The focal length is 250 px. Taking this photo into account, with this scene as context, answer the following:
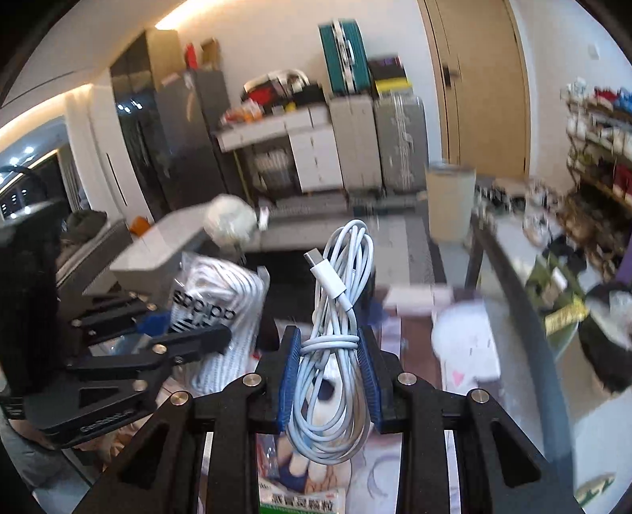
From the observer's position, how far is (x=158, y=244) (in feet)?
3.204

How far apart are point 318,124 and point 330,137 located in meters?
0.134

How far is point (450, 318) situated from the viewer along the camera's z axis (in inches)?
10.01

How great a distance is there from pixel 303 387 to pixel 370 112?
170.7 centimetres

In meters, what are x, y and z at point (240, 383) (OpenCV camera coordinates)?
(-0.026, 0.042, 0.072)

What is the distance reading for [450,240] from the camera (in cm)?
36.3

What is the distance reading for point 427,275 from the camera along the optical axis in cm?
35.0

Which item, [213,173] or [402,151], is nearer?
[402,151]

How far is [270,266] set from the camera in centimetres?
34.7

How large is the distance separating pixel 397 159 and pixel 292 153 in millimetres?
800

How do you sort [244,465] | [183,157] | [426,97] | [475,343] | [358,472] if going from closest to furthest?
[244,465], [358,472], [475,343], [426,97], [183,157]

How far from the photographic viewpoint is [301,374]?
0.333 ft

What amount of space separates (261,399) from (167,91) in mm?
2462

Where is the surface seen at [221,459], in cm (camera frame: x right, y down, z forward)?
(-2.4, 4.8, 4.1)

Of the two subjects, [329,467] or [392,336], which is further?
[392,336]

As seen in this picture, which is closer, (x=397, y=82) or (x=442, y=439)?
(x=442, y=439)

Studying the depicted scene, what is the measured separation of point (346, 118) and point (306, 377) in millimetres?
1718

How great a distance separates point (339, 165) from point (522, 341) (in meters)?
1.706

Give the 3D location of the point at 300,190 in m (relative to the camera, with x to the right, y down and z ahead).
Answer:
(-0.132, -0.546, 1.975)

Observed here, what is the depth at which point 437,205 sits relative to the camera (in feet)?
1.140

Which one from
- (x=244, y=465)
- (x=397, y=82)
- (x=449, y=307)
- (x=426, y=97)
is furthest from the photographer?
(x=426, y=97)

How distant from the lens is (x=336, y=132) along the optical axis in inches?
61.56

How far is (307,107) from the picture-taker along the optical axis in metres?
1.521
